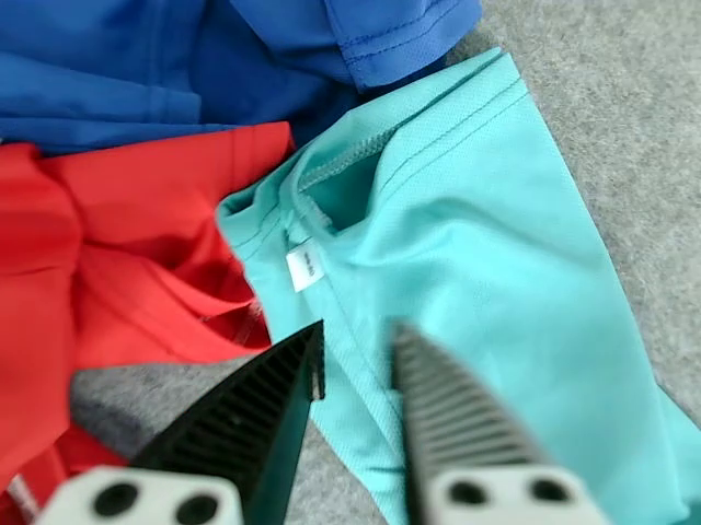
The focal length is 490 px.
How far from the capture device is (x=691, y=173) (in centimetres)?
23.8

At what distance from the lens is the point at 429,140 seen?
18.5 cm

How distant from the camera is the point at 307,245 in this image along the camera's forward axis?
0.167 meters

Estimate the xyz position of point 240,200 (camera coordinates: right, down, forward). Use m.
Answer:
(-0.035, -0.020, 0.155)

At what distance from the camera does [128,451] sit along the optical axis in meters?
0.180

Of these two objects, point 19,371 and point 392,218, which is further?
point 392,218

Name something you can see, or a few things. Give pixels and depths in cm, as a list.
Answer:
- red shirt (111, 252): 15.5 cm
- blue shirt (165, 56): 17.8 cm
- teal shirt (482, 219): 19.8 cm

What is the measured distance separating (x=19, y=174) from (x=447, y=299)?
0.149 metres

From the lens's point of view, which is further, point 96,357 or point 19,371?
point 96,357

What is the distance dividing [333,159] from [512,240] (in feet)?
0.275

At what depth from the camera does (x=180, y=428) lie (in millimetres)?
89

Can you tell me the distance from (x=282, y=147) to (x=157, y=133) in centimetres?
3.9

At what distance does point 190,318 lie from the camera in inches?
6.20

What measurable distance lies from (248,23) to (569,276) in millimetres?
163

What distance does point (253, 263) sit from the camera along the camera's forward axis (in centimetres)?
15.9

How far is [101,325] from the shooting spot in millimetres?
154

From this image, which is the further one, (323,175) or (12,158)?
(323,175)

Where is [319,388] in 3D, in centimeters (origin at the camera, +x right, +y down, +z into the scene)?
(-0.8, 3.1, 12.4)
